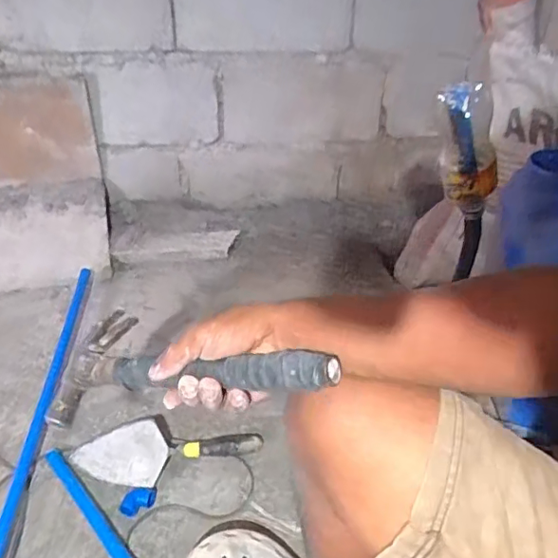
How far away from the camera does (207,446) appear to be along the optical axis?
2.913ft

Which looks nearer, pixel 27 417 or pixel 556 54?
pixel 27 417

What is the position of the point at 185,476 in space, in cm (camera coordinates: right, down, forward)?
(-15.0, 31.8, 86.4)

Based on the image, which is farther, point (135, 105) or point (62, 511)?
point (135, 105)

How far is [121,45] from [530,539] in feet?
4.037

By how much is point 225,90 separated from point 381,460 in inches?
42.22

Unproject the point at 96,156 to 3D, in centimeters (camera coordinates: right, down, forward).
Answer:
(-45.6, -30.7, 134.0)

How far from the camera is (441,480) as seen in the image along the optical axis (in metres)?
0.400

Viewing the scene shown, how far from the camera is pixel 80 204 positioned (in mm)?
1316

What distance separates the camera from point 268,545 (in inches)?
28.71

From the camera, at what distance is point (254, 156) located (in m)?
1.403

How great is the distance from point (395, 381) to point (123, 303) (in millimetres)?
923

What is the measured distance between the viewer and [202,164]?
1396mm

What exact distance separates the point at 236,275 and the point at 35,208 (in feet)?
1.680

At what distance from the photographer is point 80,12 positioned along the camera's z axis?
1.164 m

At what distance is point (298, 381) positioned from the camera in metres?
0.384

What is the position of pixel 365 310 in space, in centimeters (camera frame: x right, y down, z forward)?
(6.9, 2.5, 42.7)

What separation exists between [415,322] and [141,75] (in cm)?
108.1

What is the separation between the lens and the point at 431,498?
401mm

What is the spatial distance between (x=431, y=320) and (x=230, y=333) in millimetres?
154

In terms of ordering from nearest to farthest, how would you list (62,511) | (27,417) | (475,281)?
1. (475,281)
2. (62,511)
3. (27,417)

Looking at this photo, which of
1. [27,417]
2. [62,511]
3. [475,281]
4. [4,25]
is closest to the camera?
[475,281]

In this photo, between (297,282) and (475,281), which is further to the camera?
(297,282)
